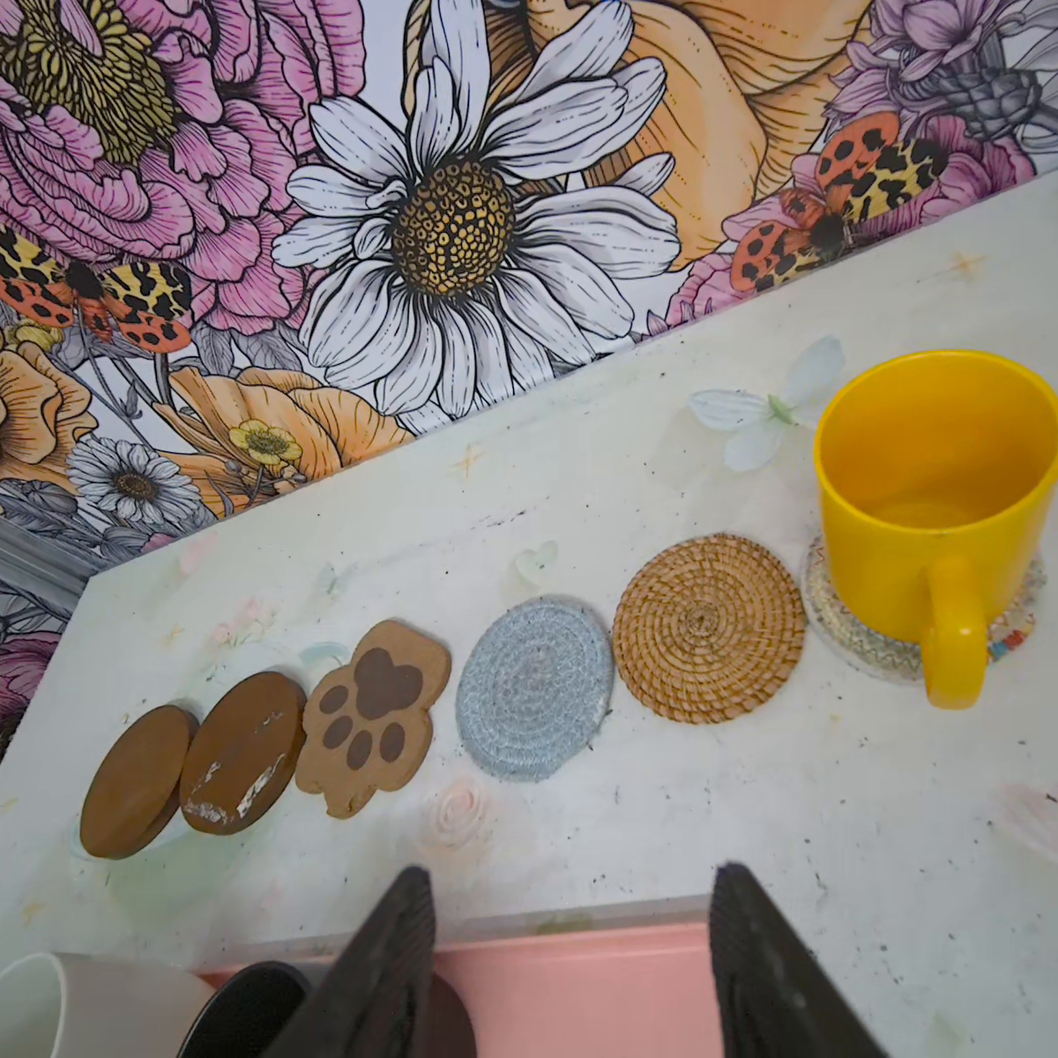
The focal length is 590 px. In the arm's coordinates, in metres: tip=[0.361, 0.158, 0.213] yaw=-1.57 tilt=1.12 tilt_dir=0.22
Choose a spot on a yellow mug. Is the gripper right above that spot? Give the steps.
Yellow mug: pixel (942, 435)
Going straight down, the gripper lands at: (770, 958)
Error right in the picture ≈ 0.119 m
Error up in the picture ≈ 0.178 m
Picture right, in the arm's axes = (cos(yaw), sin(yaw)) = (cos(-1.57), sin(-1.57)) = (0.001, -1.000)
Picture up, in the arm's axes = (-sin(yaw), cos(yaw)) = (1.000, 0.001)
Move = error right * picture right + error up * picture up = 0.119 * (0.001, -1.000) + 0.178 * (1.000, 0.001) = (0.178, -0.119) m
Goal = tip + move = (0.361, 0.158) + (0.178, -0.119) = (0.539, 0.039) m
Length of the move = sqrt(0.178^2 + (-0.119)^2) = 0.214 m
Lined up (within 0.02 m)? 0.214 >= 0.02, so no
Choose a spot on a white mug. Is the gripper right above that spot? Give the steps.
White mug: pixel (43, 997)
Going straight down, the gripper lands at: (770, 958)
Error right in the picture ≈ -0.338 m
Error up in the picture ≈ -0.009 m
Picture right, in the arm's axes = (cos(yaw), sin(yaw)) = (cos(-1.57), sin(-1.57)) = (0.001, -1.000)
Picture up, in the arm's axes = (-sin(yaw), cos(yaw)) = (1.000, 0.001)
Move = error right * picture right + error up * picture up = -0.338 * (0.001, -1.000) + (-0.009) * (1.000, 0.001) = (-0.009, 0.338) m
Goal = tip + move = (0.361, 0.158) + (-0.009, 0.338) = (0.352, 0.496) m
Length of the move = sqrt((-0.009)^2 + 0.338^2) = 0.338 m
Lined up (within 0.02 m)? 0.338 >= 0.02, so no
